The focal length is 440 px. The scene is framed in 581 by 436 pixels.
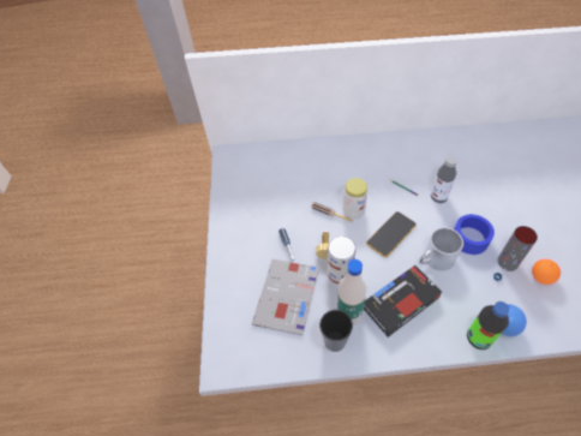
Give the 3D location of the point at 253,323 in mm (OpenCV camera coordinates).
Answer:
(-84, 248, 1041)

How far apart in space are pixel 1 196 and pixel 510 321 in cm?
227.0

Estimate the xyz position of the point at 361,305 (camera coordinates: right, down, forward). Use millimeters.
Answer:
(158, 193, 961)

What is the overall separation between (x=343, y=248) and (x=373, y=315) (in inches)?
6.69

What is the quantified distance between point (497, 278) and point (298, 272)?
0.497m

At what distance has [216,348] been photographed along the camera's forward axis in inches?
40.20

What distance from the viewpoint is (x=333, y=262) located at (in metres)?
1.022

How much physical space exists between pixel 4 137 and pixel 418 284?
2386 mm

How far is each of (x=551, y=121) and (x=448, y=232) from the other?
2.154 ft

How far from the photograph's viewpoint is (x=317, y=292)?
1088mm

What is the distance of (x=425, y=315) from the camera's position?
1.035 metres

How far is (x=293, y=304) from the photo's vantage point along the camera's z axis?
1063 millimetres

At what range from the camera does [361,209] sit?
3.884 ft

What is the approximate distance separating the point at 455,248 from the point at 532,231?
0.602ft

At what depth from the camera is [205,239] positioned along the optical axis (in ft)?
6.476

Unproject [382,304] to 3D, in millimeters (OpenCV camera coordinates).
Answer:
(215, 202, 1018)

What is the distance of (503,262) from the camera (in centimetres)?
107.3

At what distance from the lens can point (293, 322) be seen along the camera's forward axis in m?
1.036
